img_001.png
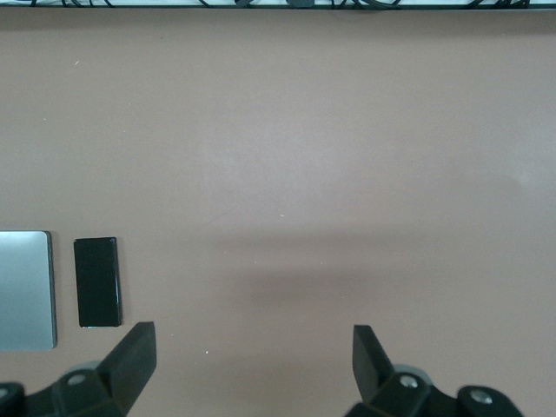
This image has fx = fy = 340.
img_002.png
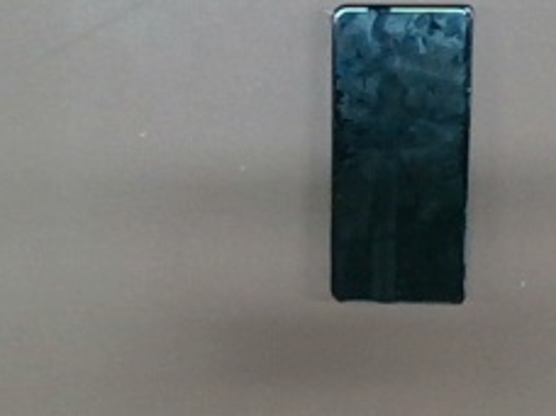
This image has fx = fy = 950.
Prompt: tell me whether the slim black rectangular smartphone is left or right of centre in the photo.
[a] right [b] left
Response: a

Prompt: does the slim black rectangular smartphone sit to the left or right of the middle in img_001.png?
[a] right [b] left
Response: b

